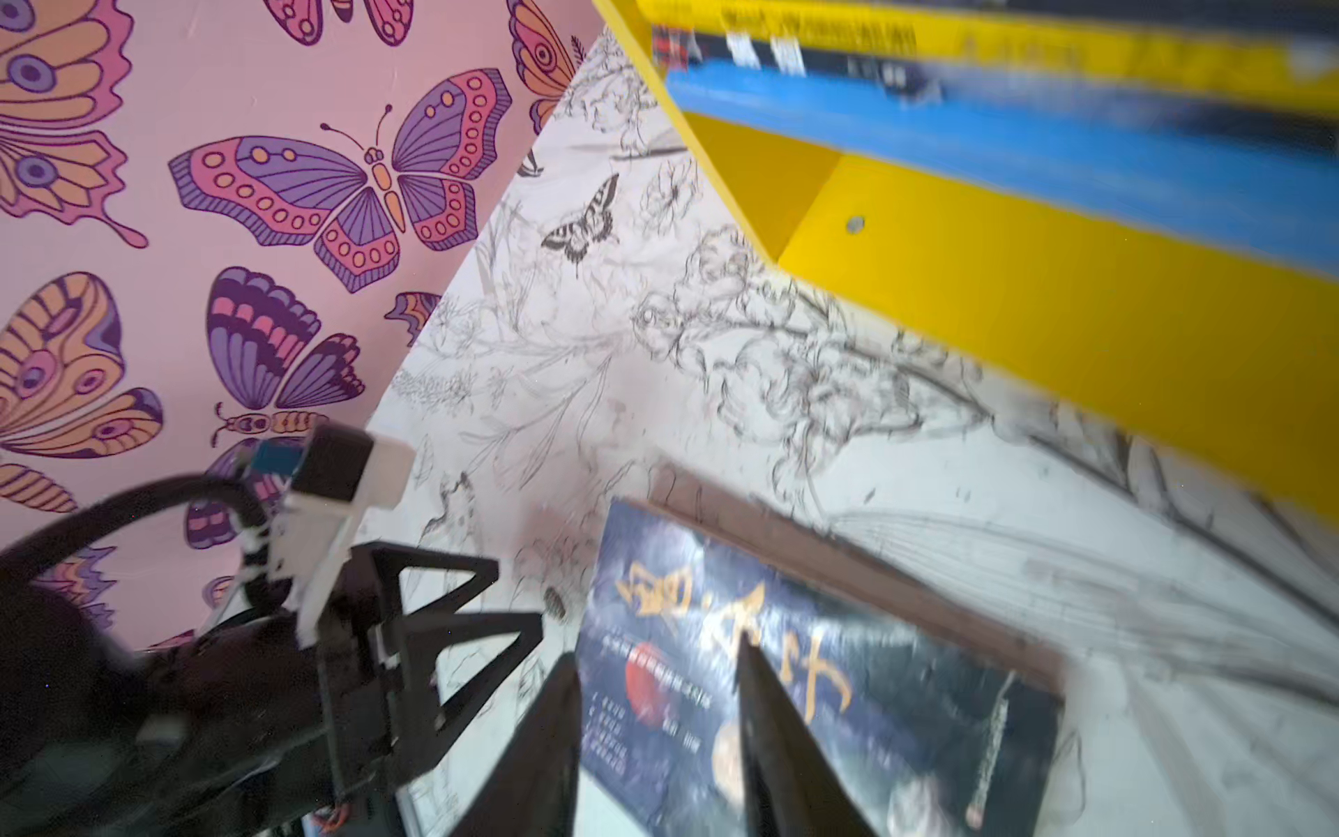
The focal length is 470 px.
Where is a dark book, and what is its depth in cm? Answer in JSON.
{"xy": [932, 725], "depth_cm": 19.1}
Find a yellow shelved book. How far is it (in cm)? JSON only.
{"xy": [997, 44], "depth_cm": 9.3}
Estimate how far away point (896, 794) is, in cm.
19.3
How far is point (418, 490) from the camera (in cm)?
44.0
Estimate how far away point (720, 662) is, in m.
0.237
